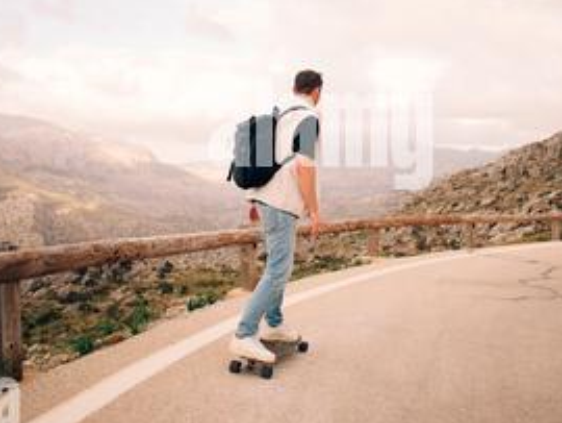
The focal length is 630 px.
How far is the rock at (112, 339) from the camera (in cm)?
587.1
